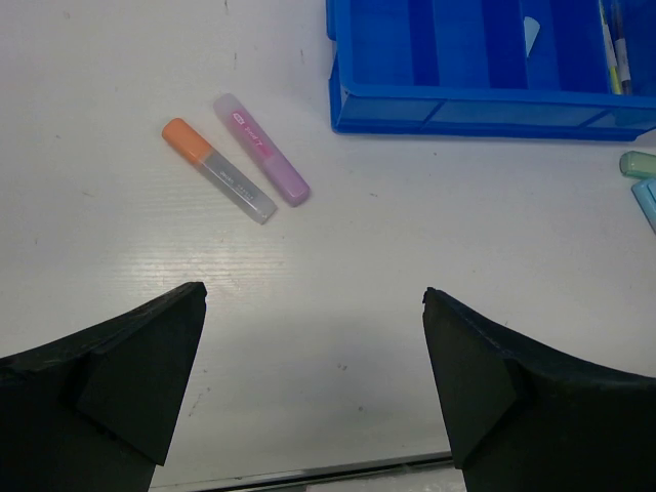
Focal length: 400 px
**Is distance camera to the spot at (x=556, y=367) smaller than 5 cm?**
nope

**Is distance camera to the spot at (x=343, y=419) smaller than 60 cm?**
yep

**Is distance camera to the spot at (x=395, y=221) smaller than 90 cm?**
yep

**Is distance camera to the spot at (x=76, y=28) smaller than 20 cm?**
nope

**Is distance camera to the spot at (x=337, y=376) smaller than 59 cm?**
yep

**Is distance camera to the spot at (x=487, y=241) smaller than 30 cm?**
nope

